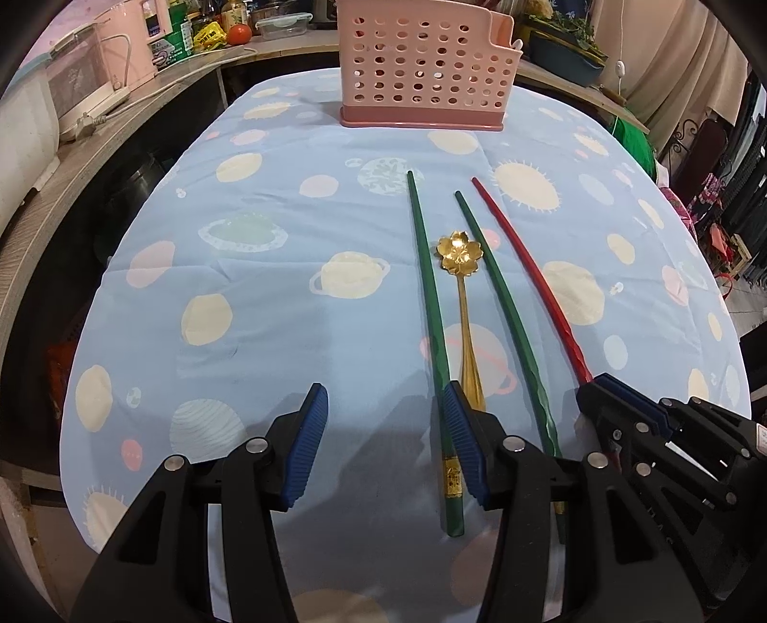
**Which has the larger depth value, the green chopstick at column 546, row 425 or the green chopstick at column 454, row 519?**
The green chopstick at column 546, row 425

